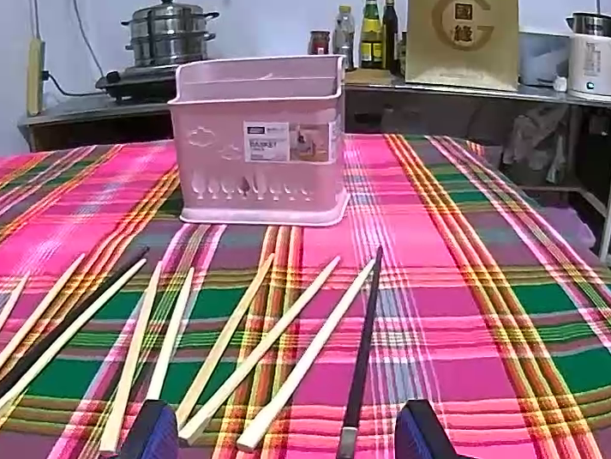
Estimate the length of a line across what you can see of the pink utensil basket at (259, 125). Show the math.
True size ≈ 14.4 cm
Opposite edges: (175, 145), (343, 139)
Size in the image = sqrt((343 - 175)^2 + (145 - 139)^2) = 168 px
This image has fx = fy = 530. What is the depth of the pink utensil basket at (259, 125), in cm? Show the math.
Distance from the camera = focal length * true size / size in the image = 530 * 14.4 / 168 = 45.4 cm
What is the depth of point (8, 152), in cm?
137.4
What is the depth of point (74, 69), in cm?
162.6
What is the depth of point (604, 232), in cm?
133.8
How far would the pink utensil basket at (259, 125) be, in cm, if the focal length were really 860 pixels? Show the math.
Distance from the camera = focal length * true size / size in the image = 860 * 14.4 / 168 = 73.7 cm
